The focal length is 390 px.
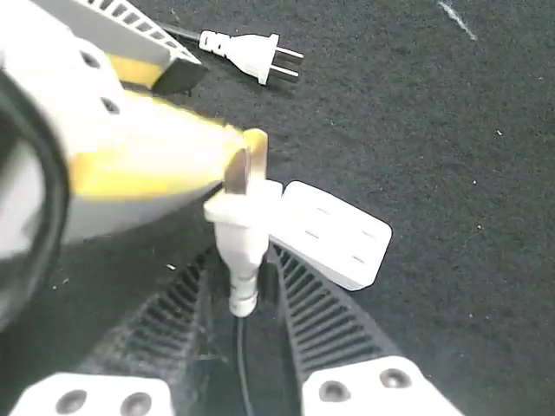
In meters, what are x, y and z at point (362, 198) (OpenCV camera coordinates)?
(0.044, -0.002, 0.195)

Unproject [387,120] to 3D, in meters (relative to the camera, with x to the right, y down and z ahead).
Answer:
(0.062, -0.044, 0.213)

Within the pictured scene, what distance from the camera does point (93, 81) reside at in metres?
0.057

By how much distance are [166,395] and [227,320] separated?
90 mm

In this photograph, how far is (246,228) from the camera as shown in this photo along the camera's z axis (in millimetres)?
109

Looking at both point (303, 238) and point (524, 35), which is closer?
point (303, 238)

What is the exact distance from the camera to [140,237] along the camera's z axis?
0.168 metres

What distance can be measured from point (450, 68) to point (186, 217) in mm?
178

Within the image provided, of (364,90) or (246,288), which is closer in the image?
(246,288)

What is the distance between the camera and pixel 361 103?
0.213m

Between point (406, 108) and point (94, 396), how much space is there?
0.201m

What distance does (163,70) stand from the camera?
12.1 cm

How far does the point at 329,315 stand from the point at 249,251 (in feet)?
0.100

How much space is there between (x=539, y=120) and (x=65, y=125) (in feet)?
0.870

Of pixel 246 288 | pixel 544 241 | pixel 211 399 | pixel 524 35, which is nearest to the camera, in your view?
pixel 246 288

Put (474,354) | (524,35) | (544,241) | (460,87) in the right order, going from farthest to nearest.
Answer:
(524,35) > (460,87) > (544,241) > (474,354)

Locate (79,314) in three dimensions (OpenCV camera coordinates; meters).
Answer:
(-0.075, 0.044, 0.154)

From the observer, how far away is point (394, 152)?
8.16 inches

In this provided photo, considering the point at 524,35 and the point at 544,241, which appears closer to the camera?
the point at 544,241

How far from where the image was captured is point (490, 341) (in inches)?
7.23

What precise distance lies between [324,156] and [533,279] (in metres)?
0.123

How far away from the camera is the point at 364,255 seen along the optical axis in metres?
0.161

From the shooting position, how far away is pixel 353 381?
0.075 metres
